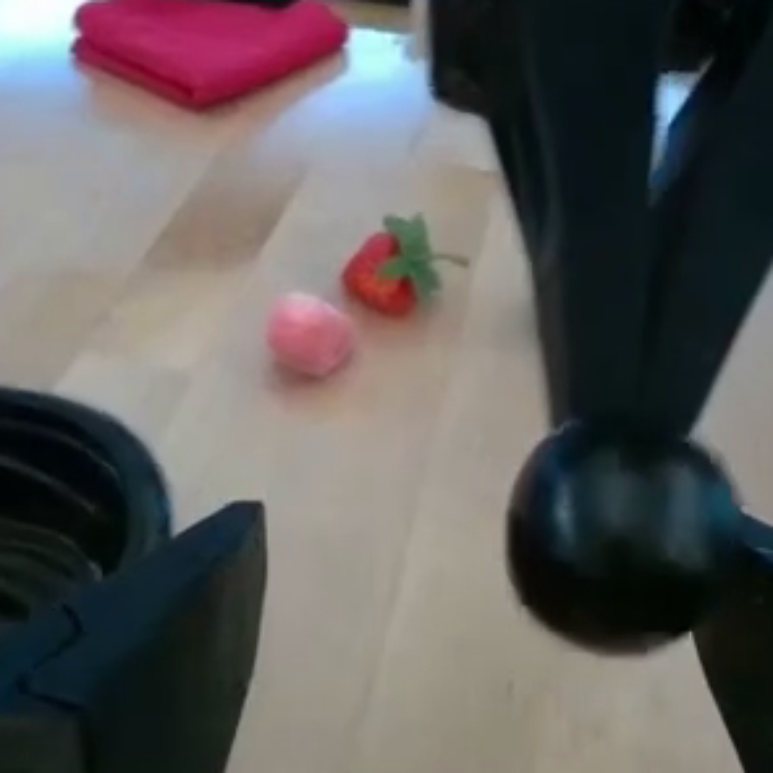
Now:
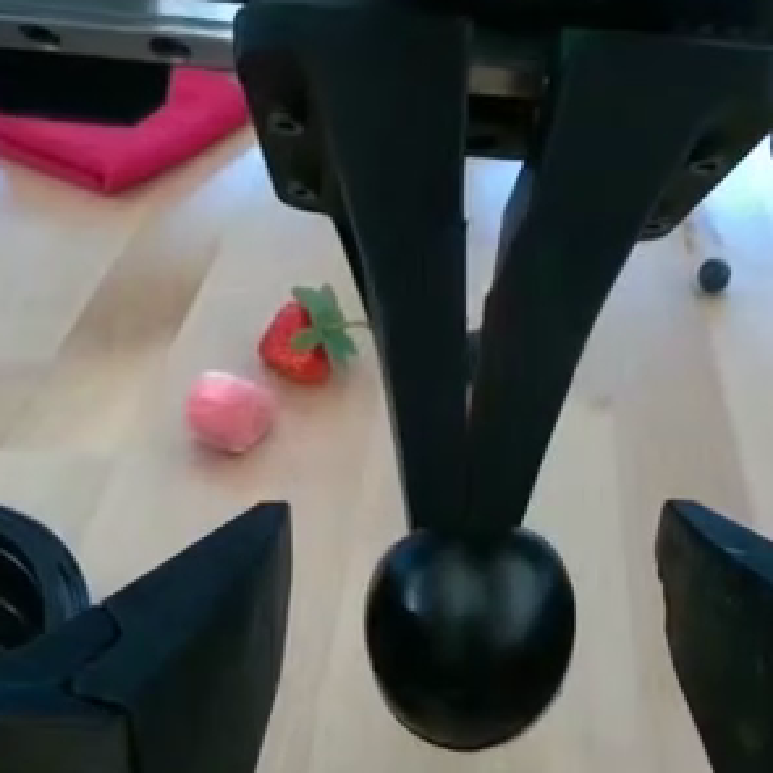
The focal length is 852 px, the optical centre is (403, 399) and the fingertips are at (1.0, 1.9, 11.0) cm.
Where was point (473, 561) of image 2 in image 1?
[632, 466]
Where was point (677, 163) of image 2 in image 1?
out of view
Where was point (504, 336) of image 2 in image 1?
[686, 236]
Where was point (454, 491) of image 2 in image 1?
[624, 382]
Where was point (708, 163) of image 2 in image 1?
out of view
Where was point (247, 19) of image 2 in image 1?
out of view
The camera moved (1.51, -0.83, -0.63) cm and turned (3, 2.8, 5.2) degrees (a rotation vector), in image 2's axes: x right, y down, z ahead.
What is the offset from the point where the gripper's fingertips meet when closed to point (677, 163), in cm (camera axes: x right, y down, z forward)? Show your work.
Match in image 1: out of view, so can't triangulate
Depth: about 11.5 cm
Right of the camera = (x - centre x) * depth / focal length = (677 - 403) * 11.5 / 852 = 3.7 cm
Down from the camera = (y - centre y) * depth / focal length = (163 - 399) * 11.5 / 852 = -3.2 cm
Offset = (right, down, depth) - fingertips = (3.7, -3.2, 11.5) - (1.0, 1.9, 11.0) = (2.7, -5.1, 0.5) cm
Between the fingers? no
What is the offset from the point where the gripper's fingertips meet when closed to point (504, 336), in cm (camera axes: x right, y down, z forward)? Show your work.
Match in image 1: (686, 236)
Lens distortion: small
Without the rotation = (686, 236) rotated by (-3, -2.8, -5.2) degrees = (625, 261)
Parallax in x = 625 - 504 = 121 px
Pixels from centre = 625 - 403 = 222 px
Depth = (focal length * move right - pixels from centre * move ahead) / parallax = (852 * 1.51 - 222 * (-0.63)) / 121 = (1286.52 - (-139.86)) / 121 = 1426.38 / 121 = 11.8 cm
Right of the camera = (x - centre x) * depth / focal length = (504 - 403) * 11.8 / 852 = 1.4 cm
Down from the camera = (y - centre y) * depth / focal length = (336 - 399) * 11.8 / 852 = -0.9 cm
Offset = (right, down, depth) - fingertips = (1.4, -0.9, 11.8) - (1.0, 1.9, 11.0) = (0.4, -2.8, 0.8) cm
Between the fingers? no
